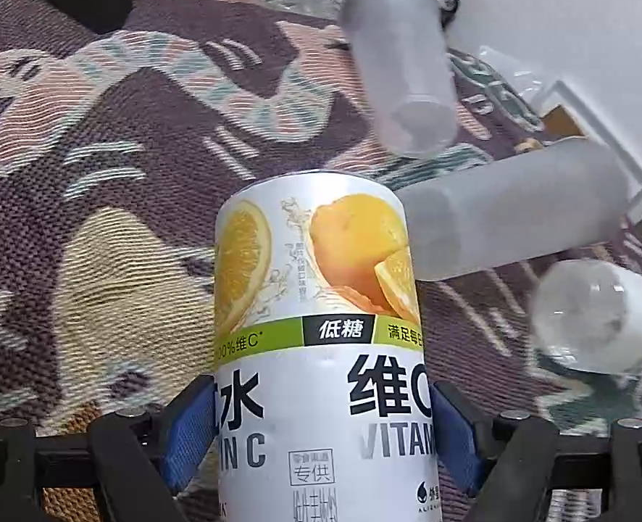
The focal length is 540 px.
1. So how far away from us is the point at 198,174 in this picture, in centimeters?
26.0
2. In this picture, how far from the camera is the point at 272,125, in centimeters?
31.3
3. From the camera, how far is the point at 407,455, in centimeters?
11.1
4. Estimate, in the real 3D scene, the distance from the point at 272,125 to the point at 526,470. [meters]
0.271
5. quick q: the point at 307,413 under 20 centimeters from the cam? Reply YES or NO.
YES.
